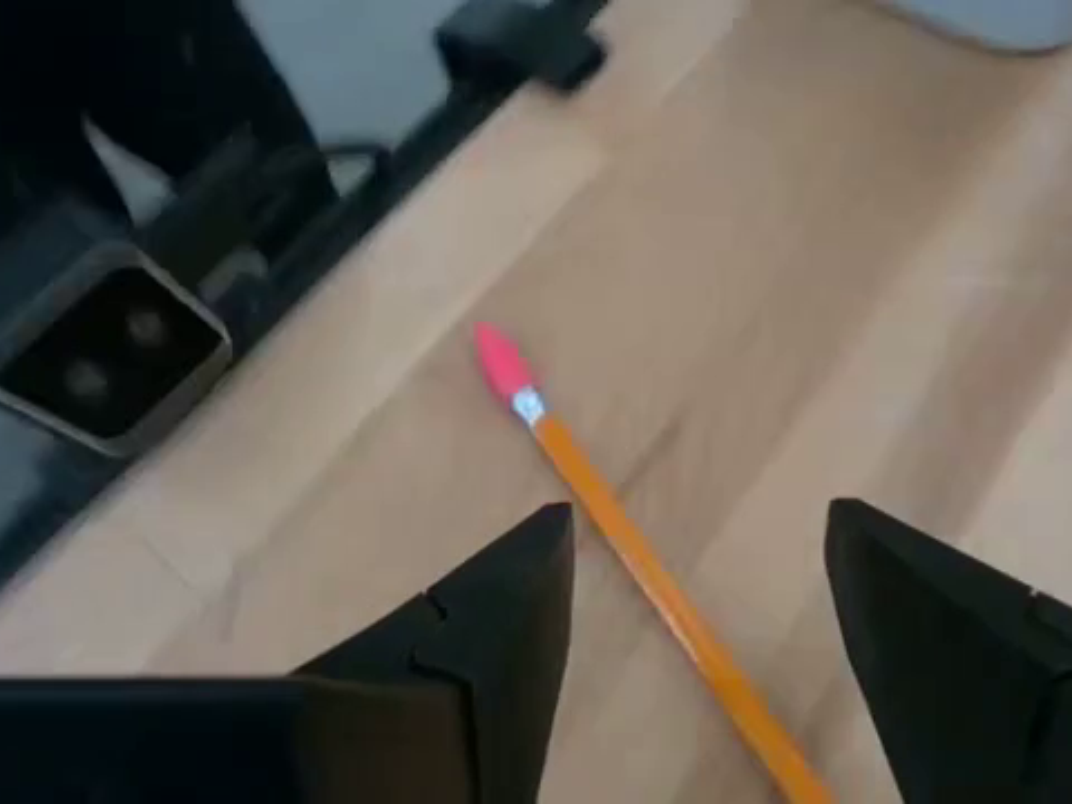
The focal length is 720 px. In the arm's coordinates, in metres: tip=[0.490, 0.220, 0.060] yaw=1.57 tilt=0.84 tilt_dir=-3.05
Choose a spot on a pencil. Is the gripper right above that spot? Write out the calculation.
Pencil: pixel (637, 548)
Spot straight below the gripper: (703, 608)
Offset right in the image ~ -0.014 m
Offset up in the image ~ 0.014 m
Image right, in the arm's axes = (cos(yaw), sin(yaw)) = (cos(1.57), sin(1.57)) = (0.001, 1.000)
Image up, in the arm's axes = (-sin(yaw), cos(yaw)) = (-1.000, 0.001)
Move = offset right * image right + offset up * image up = -0.014 * (0.001, 1.000) + 0.014 * (-1.000, 0.001) = (-0.014, -0.014) m
Goal = tip + move = (0.490, 0.220) + (-0.014, -0.014) = (0.476, 0.206) m
Distance to move = sqrt((-0.014)**2 + (-0.014)**2) = 0.01980 m
Lined up (within 0.02 m)? 0.01980 < 0.02, so yes
